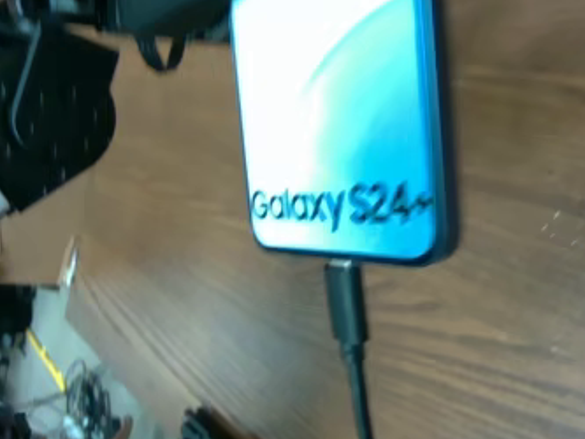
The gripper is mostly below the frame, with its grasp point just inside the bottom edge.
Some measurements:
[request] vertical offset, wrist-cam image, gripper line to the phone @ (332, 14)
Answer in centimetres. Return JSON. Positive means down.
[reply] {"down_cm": -6.1}
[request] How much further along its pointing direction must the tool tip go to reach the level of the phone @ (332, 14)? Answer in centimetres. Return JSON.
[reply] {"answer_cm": 6.3}
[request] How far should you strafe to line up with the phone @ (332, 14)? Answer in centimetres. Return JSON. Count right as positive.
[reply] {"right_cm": 0.3}
